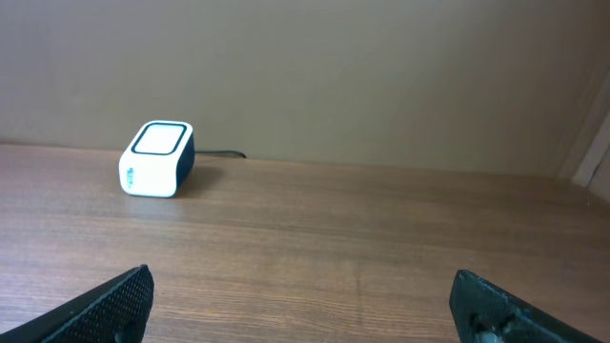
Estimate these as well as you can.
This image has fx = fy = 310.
**right shift needed to reach the scanner?**
No

**Tool tip moves 20 centimetres along its heading. Still short of the scanner afterwards?**
Yes

